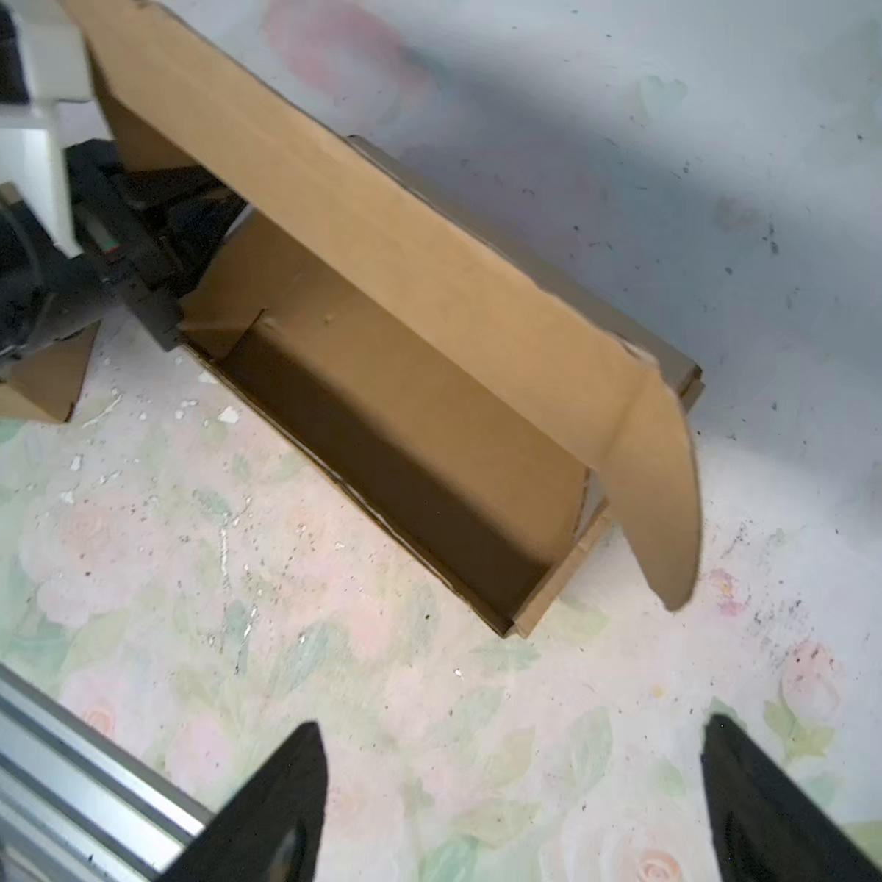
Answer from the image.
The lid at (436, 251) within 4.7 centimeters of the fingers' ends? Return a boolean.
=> False
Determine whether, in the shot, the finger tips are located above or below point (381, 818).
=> Above
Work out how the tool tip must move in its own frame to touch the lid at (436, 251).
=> Left 1.6 centimeters, then up 7.5 centimeters, then forward 8.1 centimeters
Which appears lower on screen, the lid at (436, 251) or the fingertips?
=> The fingertips
